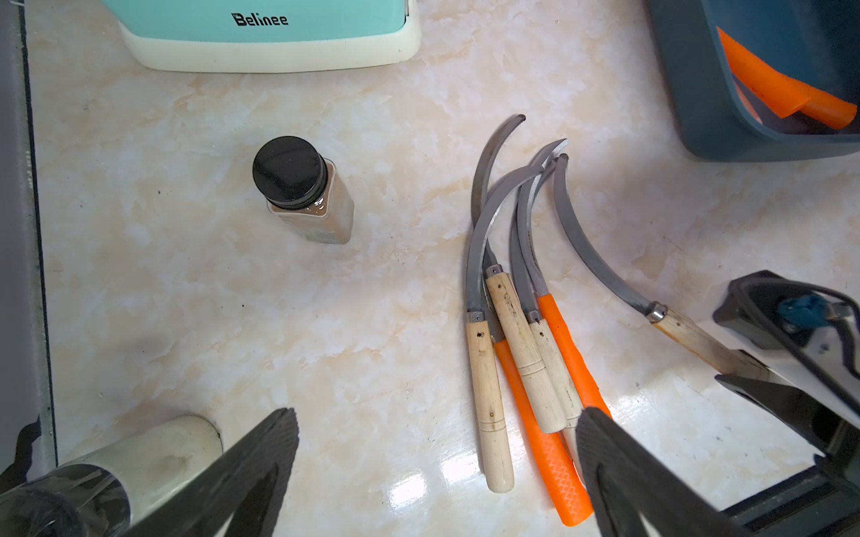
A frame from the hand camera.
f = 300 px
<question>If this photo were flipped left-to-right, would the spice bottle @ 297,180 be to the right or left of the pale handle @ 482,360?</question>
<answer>right</answer>
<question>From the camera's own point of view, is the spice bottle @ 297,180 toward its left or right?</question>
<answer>left</answer>
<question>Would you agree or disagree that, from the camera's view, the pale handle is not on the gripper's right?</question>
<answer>disagree</answer>
